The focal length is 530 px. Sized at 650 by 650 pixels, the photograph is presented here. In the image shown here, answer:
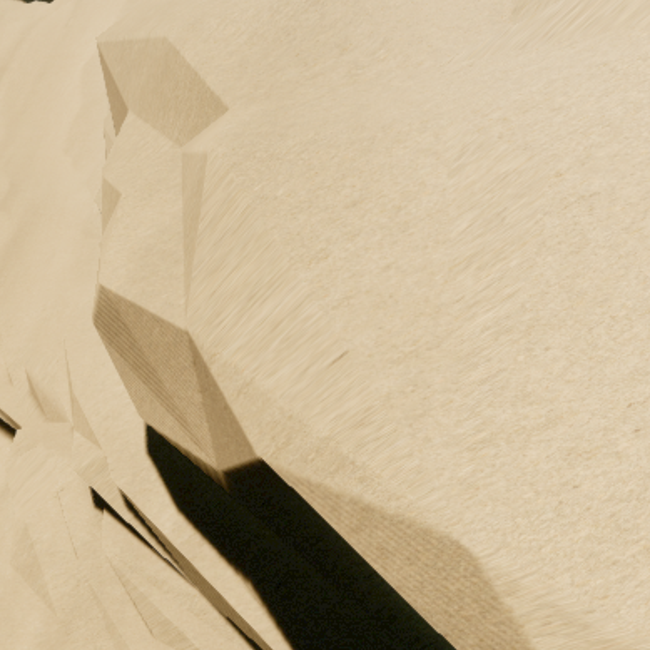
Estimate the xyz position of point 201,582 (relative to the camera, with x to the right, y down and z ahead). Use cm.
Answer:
(-82, 172, 349)

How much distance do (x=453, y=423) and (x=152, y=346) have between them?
156 cm

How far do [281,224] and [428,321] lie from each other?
2.20 feet

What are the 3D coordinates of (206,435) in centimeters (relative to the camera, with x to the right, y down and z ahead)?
(-52, 50, 237)

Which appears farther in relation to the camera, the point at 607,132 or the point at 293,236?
the point at 293,236

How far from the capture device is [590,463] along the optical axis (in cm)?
114

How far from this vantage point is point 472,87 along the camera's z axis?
1802mm

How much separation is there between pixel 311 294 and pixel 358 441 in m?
0.49

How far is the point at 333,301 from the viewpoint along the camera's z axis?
1634mm

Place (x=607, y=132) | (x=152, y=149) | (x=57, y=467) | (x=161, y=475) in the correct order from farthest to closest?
1. (x=57, y=467)
2. (x=161, y=475)
3. (x=152, y=149)
4. (x=607, y=132)

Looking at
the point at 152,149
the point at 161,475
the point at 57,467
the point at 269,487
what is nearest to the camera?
the point at 269,487

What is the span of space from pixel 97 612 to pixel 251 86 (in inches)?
158

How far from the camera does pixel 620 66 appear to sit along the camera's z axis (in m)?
1.47

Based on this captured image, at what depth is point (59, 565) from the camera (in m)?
4.46

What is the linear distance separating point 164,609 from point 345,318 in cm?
322

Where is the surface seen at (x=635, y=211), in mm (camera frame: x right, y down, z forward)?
(750, -269, 1275)

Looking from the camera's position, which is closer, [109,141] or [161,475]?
[161,475]

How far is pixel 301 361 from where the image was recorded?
167 centimetres

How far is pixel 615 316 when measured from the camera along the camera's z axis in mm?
1216

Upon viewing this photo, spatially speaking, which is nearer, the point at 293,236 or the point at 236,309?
the point at 293,236

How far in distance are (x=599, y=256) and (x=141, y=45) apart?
10.2 ft

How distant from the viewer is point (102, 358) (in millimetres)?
4458

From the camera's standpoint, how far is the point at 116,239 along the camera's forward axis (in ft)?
8.77
